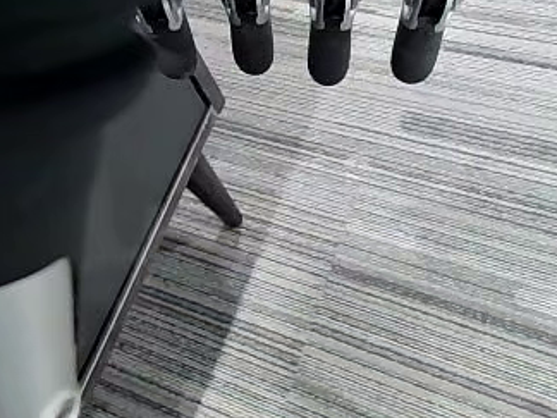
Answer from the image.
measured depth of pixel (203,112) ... 0.432 metres
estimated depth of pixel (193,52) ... 0.163 metres
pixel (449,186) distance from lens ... 0.616 metres
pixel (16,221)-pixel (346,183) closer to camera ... pixel (16,221)
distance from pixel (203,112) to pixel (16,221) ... 0.375 metres
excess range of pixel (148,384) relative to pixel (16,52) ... 0.547 metres
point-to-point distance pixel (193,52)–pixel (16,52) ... 0.110 metres
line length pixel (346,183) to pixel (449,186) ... 0.118 metres
